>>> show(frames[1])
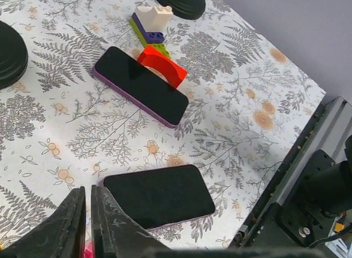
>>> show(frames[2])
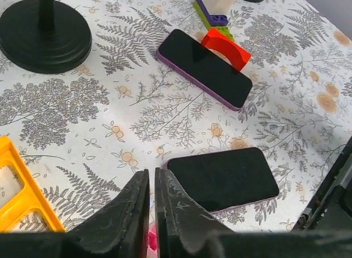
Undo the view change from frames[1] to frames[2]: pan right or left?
right

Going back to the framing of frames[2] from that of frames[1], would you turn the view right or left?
left

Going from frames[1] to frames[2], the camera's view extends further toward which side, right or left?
left

